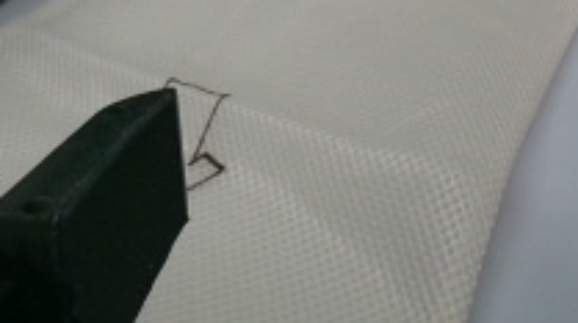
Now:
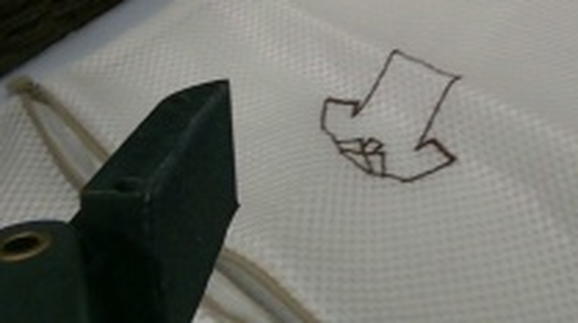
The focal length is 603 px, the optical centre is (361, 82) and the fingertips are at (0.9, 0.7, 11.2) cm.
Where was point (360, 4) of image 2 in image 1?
[144, 40]
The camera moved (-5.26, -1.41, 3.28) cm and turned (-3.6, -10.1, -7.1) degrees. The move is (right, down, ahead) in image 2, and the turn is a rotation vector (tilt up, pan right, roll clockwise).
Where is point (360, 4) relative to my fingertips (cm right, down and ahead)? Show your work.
Match in image 1: (144, 40)
Lens distortion: small
Corrected for the turn = (144, 40) rotated by (3.6, 10.1, 7.1) degrees = (265, -15)
Shift in x = 265 − 360 = -95 px
Pixels from centre = 265 − 361 = -96 px
Depth = (focal length × move right − pixels from centre × move ahead) ÷ shift = (603 × (-5.26) − (-96) × 3.28) ÷ (-95) = (-3171.78 − (-314.88)) ÷ (-95) = -2856.9 ÷ (-95) = 30.1 cm
Right of the camera = (x − centre x) × depth ÷ focal length = (360 − 361) × 30.1 ÷ 603 = 0.0 cm
Down from the camera = (y − centre y) × depth ÷ focal length = (4 − 82) × 30.1 ÷ 603 = -3.9 cm
From the fingertips = (right, down, depth) − fingertips = (0.0, -3.9, 30.1) − (0.9, 0.7, 11.2) = (-0.9, -4.6, 18.9) cm
Between the fingers? no
